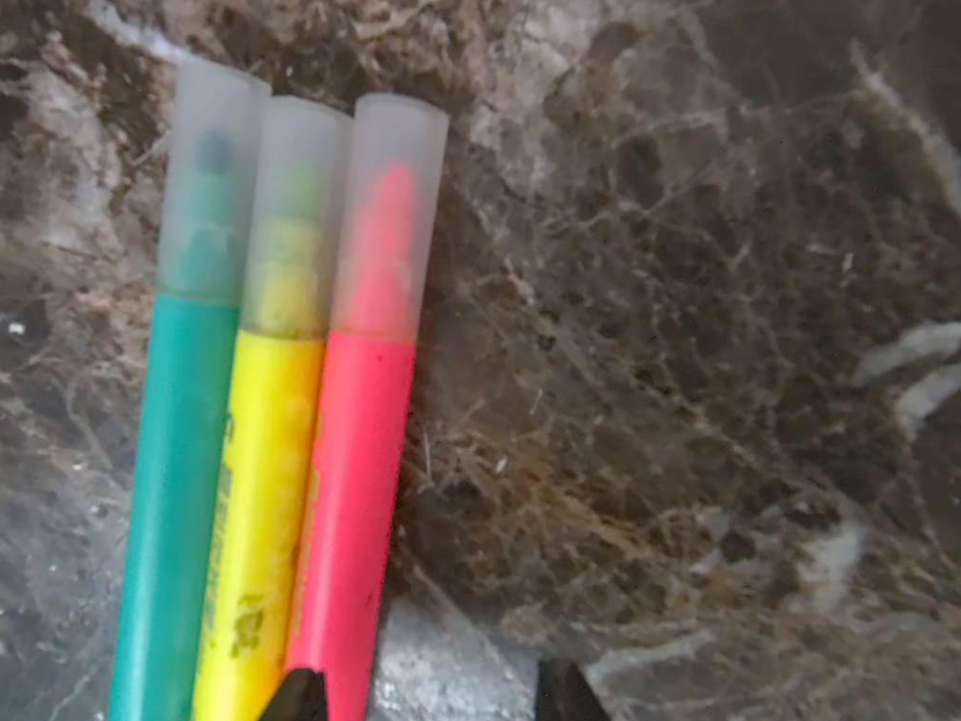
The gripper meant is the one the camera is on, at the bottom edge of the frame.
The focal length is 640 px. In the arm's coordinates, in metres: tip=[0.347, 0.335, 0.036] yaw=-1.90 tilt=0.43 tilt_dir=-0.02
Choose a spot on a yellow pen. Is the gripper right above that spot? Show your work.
Yellow pen: at (278, 359)
Where the gripper would land: (450, 623)
Offset right in the picture ≈ -0.028 m
Offset up in the picture ≈ 0.047 m
Picture right, in the arm's axes = (cos(yaw), sin(yaw)) = (cos(-1.90), sin(-1.90)) = (-0.323, -0.946)
Picture up, in the arm's axes = (-sin(yaw), cos(yaw)) = (0.946, -0.323)
Move = offset right × picture right + offset up × picture up = -0.028 × (-0.323, -0.946) + 0.047 × (0.946, -0.323) = (0.054, 0.011) m
New position = tip + move = (0.347, 0.335) + (0.054, 0.011) = (0.401, 0.346) m
Distance to move = √(0.054² + 0.011²) = 0.055 m
Lined up (within 0.02 m)? 0.055 ≥ 0.02, so no
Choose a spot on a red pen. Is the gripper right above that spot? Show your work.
Red pen: at (398, 135)
Where the gripper would land: (450, 623)
Offset right in the picture ≈ -0.007 m
Offset up in the picture ≈ 0.080 m
Picture right, in the arm's axes = (cos(yaw), sin(yaw)) = (cos(-1.90), sin(-1.90)) = (-0.323, -0.946)
Picture up, in the arm's axes = (-sin(yaw), cos(yaw)) = (0.946, -0.323)
Move = offset right × picture right + offset up × picture up = -0.007 × (-0.323, -0.946) + 0.080 × (0.946, -0.323) = (0.078, -0.019) m
New position = tip + move = (0.347, 0.335) + (0.078, -0.019) = (0.425, 0.316) m
Distance to move = √(0.078² + (-0.019)²) = 0.080 m
Lined up (within 0.02 m)? 0.080 ≥ 0.02, so no
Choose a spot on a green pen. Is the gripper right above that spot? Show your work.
Green pen: at (221, 99)
Where the gripper would land: (450, 623)
Offset right in the picture ≈ -0.035 m
Offset up in the picture ≈ 0.085 m
Picture right, in the arm's axes = (cos(yaw), sin(yaw)) = (cos(-1.90), sin(-1.90)) = (-0.323, -0.946)
Picture up, in the arm's axes = (-sin(yaw), cos(yaw)) = (0.946, -0.323)
Move = offset right × picture right + offset up × picture up = -0.035 × (-0.323, -0.946) + 0.085 × (0.946, -0.323) = (0.092, 0.006) m
New position = tip + move = (0.347, 0.335) + (0.092, 0.006) = (0.439, 0.341) m
Distance to move = √(0.092² + 0.006²) = 0.092 m
Lined up (within 0.02 m)? 0.092 ≥ 0.02, so no
